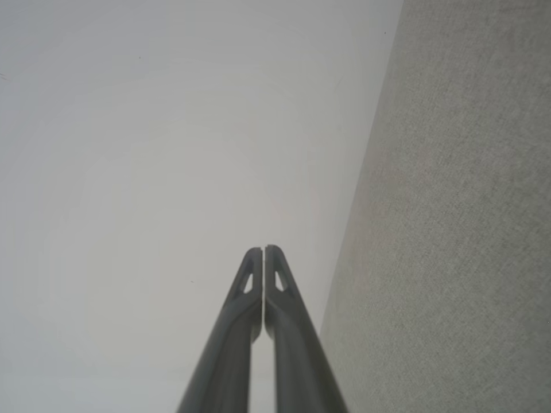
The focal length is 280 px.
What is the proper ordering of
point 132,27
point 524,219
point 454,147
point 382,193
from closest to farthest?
point 524,219
point 454,147
point 382,193
point 132,27

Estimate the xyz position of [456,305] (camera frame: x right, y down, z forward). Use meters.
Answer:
(0.121, 0.066, 0.195)

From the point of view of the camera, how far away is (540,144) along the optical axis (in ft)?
0.468

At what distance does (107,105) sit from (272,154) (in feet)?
0.953

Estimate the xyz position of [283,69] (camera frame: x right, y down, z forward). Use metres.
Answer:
(0.013, -0.220, 0.453)

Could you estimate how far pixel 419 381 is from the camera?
0.230 meters

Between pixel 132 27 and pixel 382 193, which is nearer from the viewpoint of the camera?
pixel 382 193

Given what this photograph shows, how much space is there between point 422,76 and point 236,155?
0.326m

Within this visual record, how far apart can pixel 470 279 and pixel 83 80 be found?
55.3 centimetres

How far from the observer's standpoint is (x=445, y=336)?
20.4cm

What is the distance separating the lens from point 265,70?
0.450 m

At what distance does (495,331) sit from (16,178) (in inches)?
27.14

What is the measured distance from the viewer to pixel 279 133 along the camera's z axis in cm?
49.8

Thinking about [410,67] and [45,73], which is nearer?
[410,67]

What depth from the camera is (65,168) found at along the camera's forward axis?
1.588 ft

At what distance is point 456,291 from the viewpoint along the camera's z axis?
0.641 feet

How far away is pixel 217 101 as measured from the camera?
46.3 cm

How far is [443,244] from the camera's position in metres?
0.209

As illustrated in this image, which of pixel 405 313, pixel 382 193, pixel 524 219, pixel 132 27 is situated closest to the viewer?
pixel 524 219

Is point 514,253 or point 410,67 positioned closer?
point 514,253

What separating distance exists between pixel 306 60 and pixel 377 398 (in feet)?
1.525

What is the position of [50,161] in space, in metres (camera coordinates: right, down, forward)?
(-0.401, -0.081, 0.476)

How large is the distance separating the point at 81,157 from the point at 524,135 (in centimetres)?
58.0
